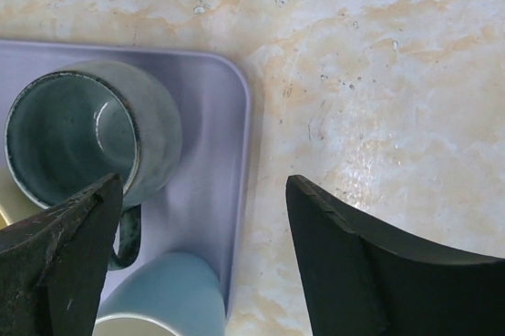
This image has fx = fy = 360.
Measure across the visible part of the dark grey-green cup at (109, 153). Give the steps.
Actual size: about 9.0 cm
Edges: (30, 84), (153, 192)
Apparent size = sqrt((153 - 30)^2 + (192 - 84)^2) = 164 px
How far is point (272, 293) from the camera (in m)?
0.27
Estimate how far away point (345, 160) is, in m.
0.25
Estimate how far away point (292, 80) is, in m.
0.26
